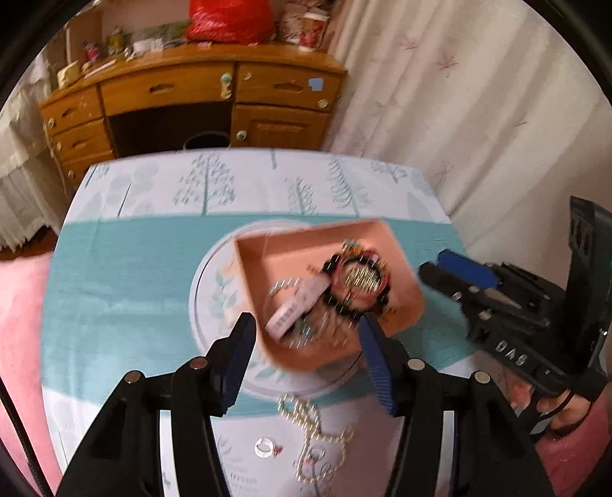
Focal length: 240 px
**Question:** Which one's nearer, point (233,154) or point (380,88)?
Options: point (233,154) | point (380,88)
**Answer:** point (233,154)

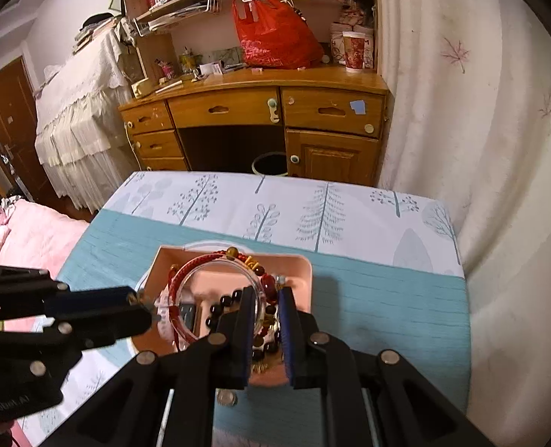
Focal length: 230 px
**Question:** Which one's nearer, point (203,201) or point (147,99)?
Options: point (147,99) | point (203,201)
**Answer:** point (203,201)

